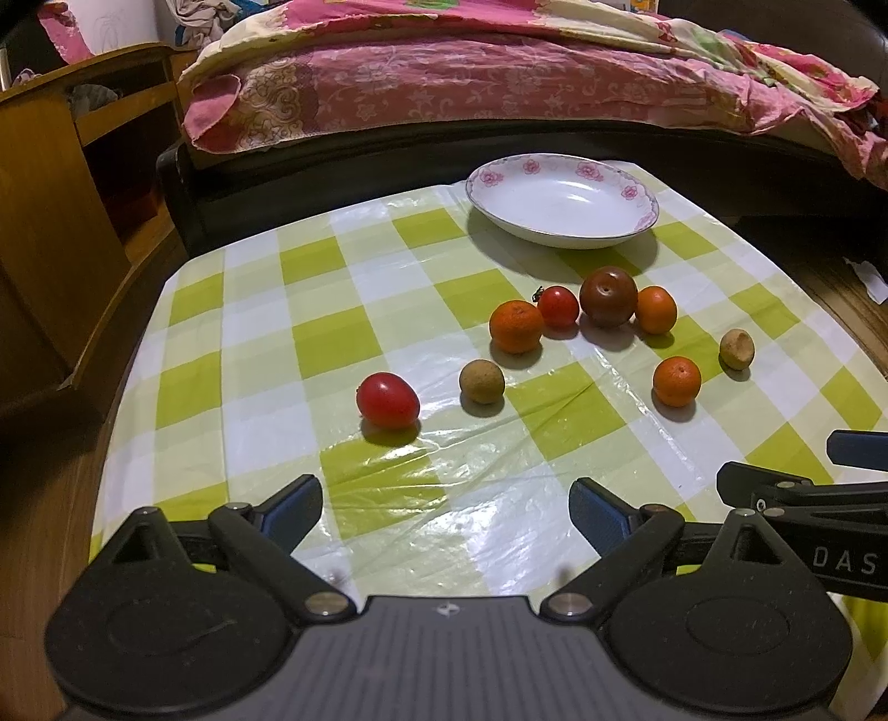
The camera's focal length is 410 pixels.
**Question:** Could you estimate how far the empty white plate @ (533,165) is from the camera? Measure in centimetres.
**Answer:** About 40.4 centimetres.

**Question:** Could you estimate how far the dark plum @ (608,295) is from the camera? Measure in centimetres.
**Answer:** About 24.9 centimetres.

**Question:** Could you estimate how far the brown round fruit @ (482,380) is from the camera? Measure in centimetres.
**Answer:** About 22.9 centimetres.

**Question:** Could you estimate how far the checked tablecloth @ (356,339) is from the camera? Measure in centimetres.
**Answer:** About 27.9 centimetres.

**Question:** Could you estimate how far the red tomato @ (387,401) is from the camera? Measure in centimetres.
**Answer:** About 21.5 centimetres.

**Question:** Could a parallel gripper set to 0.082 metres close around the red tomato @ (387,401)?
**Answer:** Yes.

